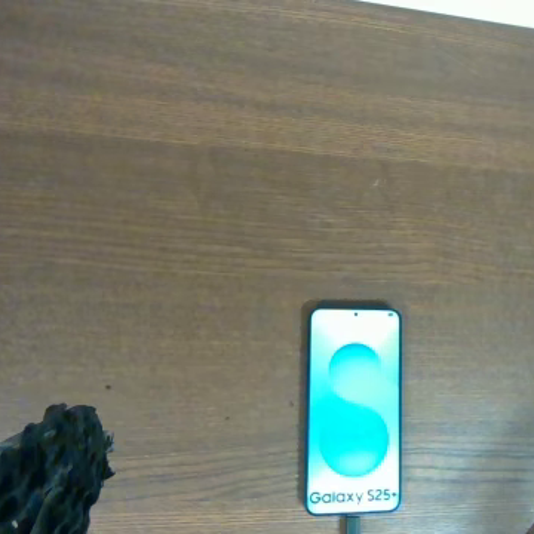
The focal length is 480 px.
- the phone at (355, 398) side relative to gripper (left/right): Right.
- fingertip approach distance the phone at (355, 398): 0.224 m.
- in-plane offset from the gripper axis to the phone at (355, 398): Right by 0.012 m, then down by 0.186 m.
